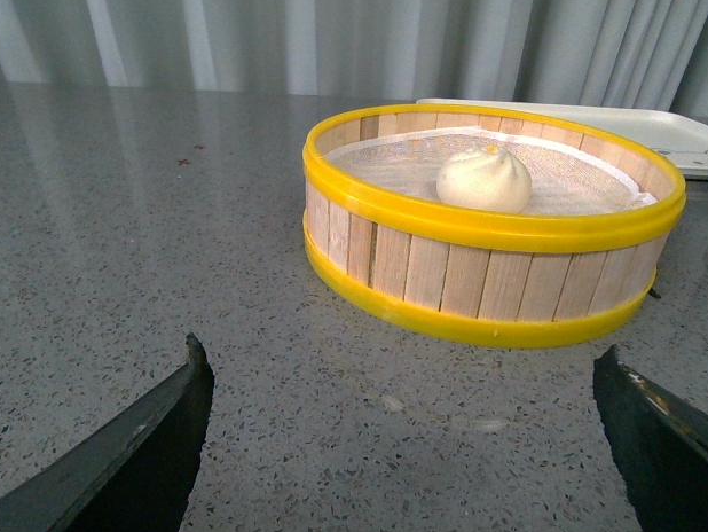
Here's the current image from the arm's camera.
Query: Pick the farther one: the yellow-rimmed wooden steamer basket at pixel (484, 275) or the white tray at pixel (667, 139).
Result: The white tray is further away.
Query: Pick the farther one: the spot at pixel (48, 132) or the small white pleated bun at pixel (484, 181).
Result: The spot at pixel (48, 132) is further away.
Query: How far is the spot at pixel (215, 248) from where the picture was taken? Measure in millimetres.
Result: That's 291 mm.
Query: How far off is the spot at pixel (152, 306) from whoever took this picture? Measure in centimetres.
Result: Roughly 23.5 cm from the viewpoint.
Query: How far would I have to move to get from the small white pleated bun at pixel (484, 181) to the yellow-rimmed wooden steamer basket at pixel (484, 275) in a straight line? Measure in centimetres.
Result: 8.3 cm or so.
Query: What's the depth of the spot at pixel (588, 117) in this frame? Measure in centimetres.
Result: Estimated at 67.6 cm.
